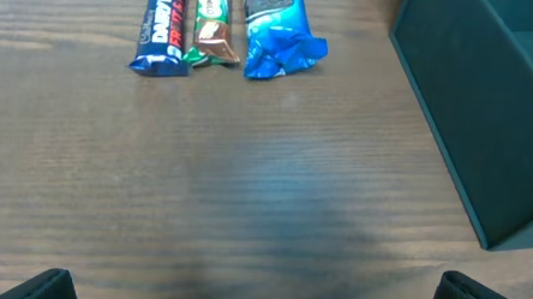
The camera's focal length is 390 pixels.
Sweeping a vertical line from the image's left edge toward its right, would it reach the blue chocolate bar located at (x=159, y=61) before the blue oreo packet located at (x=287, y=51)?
yes
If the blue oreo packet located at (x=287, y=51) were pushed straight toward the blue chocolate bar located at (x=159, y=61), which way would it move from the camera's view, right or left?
left
